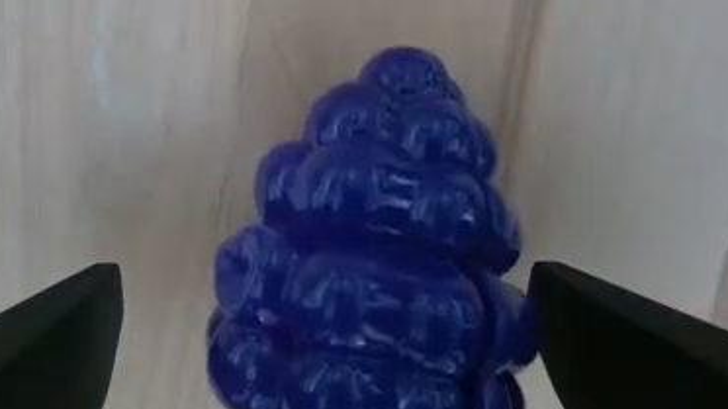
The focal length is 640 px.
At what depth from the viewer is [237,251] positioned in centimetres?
8.9

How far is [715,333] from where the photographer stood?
0.084m

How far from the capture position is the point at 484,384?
0.088 metres

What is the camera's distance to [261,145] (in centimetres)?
11.6

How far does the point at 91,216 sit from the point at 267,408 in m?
0.056

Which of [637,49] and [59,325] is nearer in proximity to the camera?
[59,325]

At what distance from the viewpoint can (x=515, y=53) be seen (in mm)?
117

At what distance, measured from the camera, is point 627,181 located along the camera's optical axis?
4.88 inches

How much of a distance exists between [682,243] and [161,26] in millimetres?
104

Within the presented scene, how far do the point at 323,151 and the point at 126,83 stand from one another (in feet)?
0.153

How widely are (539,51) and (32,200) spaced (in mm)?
98

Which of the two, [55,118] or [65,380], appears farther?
[55,118]

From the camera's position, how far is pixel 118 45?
110 millimetres

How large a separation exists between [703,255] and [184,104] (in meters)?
0.101

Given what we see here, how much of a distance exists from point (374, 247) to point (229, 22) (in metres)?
0.053

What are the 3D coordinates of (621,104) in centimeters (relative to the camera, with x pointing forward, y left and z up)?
(12.1, -4.6, 1.8)

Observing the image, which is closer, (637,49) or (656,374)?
(656,374)

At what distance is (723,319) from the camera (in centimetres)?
13.1

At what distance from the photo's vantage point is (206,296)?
12.1cm

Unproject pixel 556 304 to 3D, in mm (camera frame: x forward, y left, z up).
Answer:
(103, -29, -15)

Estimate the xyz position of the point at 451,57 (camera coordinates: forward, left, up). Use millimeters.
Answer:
(116, -15, 26)
